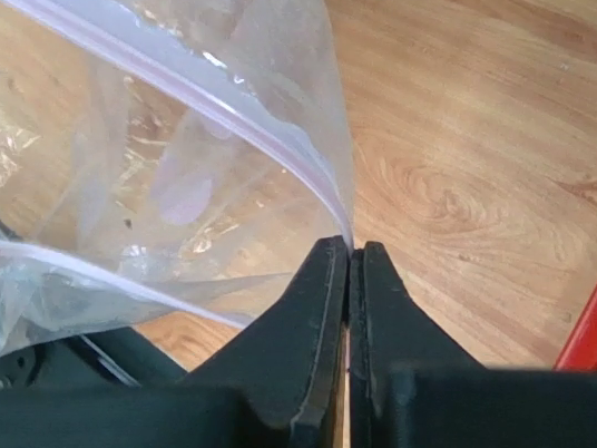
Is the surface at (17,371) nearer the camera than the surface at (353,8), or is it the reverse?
The surface at (353,8).
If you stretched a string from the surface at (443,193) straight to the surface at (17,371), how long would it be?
31.9 cm.
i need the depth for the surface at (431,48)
36.8 cm.
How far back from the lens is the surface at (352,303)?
11.3 cm.
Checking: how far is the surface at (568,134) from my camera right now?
33.6 cm.
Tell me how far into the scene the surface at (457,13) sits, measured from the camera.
36.1 cm.
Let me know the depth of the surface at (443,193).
36.6 cm.
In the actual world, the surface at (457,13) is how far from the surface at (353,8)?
6.0 cm.
